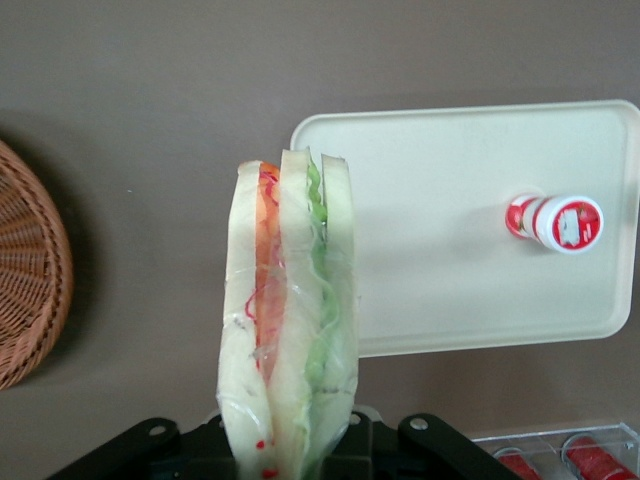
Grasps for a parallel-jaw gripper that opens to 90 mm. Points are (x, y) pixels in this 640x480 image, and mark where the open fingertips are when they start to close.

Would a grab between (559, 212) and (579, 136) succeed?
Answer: No

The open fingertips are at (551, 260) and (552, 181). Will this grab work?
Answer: Yes

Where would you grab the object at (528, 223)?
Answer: [[544, 258], [564, 184]]

